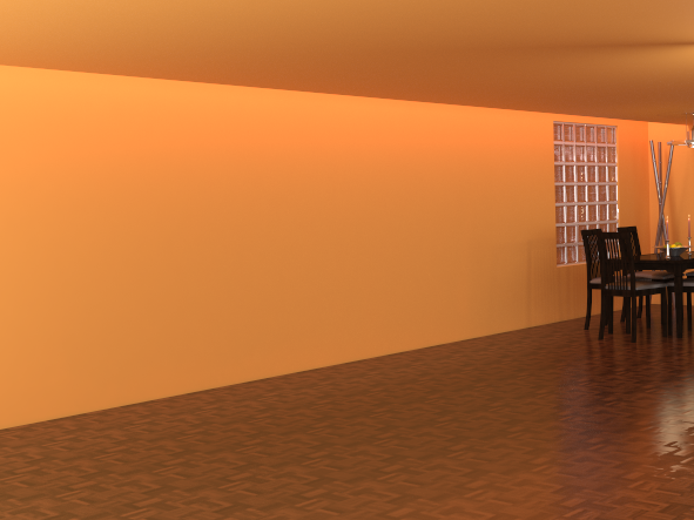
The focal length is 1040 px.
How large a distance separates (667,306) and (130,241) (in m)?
4.06

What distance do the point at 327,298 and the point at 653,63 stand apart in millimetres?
2688

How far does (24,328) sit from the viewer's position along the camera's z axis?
211 inches

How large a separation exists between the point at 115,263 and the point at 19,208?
61 cm

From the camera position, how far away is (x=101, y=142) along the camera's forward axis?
5645 millimetres

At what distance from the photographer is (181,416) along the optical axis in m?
5.39

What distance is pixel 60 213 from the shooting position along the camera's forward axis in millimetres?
5480

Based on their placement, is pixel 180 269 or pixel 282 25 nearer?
pixel 282 25

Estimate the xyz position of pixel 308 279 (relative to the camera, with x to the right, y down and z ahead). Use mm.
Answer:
(-244, 127, 6717)

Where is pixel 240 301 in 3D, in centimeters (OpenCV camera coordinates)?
(-63, 25, 632)

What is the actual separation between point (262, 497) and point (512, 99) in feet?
12.5

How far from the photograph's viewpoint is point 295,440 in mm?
4699

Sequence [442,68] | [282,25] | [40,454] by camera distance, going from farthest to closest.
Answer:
1. [442,68]
2. [40,454]
3. [282,25]

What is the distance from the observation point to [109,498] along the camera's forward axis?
3902 mm

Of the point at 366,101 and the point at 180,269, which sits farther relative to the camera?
the point at 366,101

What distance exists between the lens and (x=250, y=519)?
354 cm

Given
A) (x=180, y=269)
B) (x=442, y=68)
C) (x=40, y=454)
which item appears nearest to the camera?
(x=40, y=454)

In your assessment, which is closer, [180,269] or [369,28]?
[369,28]

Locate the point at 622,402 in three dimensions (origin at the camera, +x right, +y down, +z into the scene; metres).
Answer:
(1.41, 0.73, 5.22)

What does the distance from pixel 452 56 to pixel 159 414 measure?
2.36 meters

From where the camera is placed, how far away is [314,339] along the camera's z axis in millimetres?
6758

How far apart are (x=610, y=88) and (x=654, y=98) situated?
0.80 meters

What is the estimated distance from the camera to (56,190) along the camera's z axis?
5.47 meters
